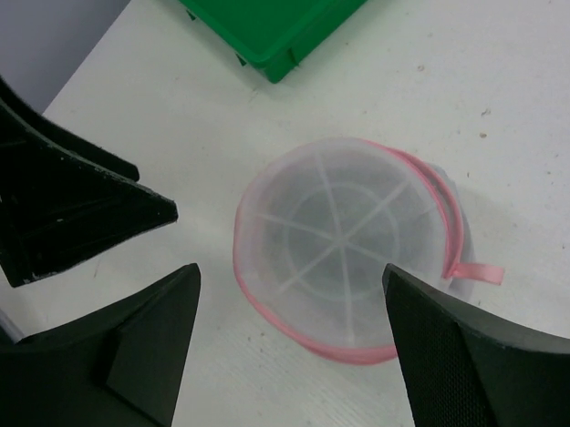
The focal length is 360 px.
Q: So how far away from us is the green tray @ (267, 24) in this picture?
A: ~490 millimeters
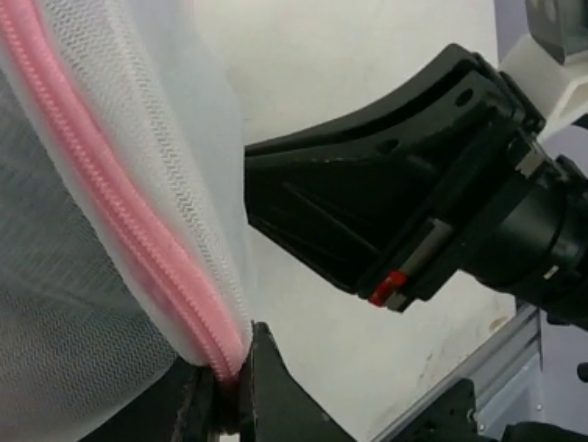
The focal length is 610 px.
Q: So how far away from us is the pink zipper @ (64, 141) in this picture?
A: ~104 millimeters
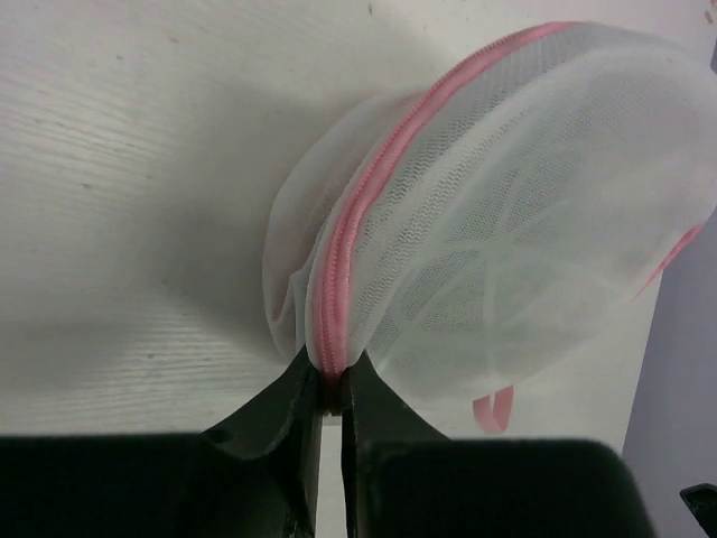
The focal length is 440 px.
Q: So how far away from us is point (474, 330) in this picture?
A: ~175 millimeters
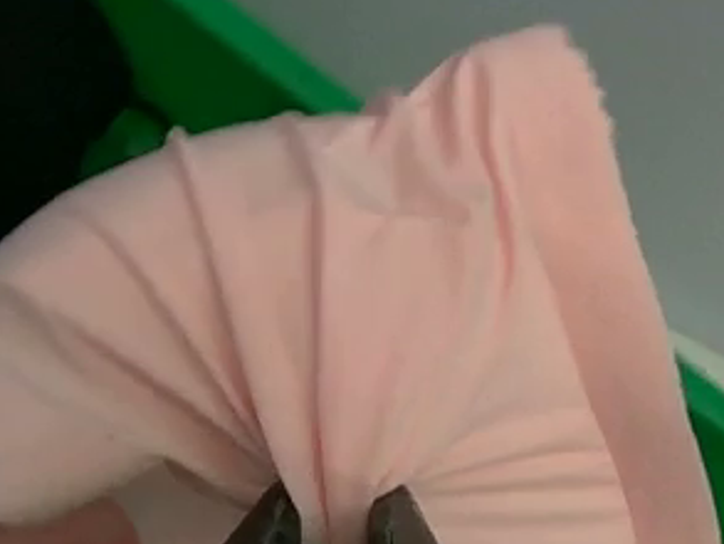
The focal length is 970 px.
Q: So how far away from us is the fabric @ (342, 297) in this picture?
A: ~138 millimeters
